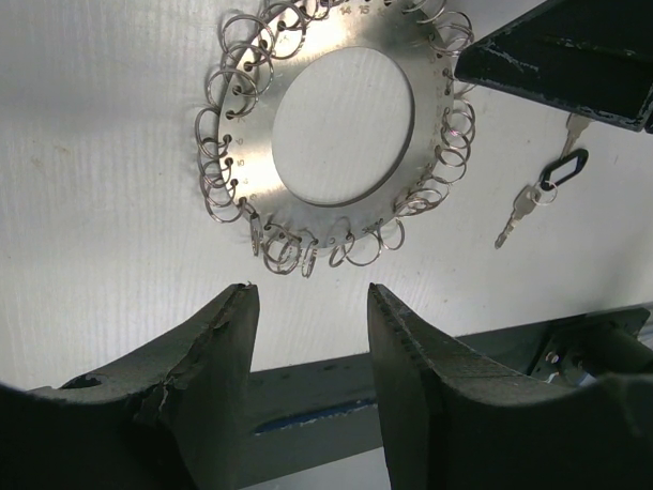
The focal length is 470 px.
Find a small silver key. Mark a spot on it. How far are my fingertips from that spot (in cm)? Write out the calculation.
Where the fingertips would meet: pixel (310, 296), depth: about 14.9 cm
Small silver key: pixel (524, 205), depth: about 31.3 cm
Ahead = object depth - fingertip depth = 31.3 - 14.9 = 16.4 cm
Right of the fingertips: about 14.2 cm
Down from the fingertips: about -4.0 cm
Total distance = sqrt(ahead^2 + right^2 + down^2) = sqrt(16.4^2 + 14.2^2 + (-4.0)^2) = 22.1 cm
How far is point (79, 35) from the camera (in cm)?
16.1
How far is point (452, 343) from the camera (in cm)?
9.5
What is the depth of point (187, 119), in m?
0.191
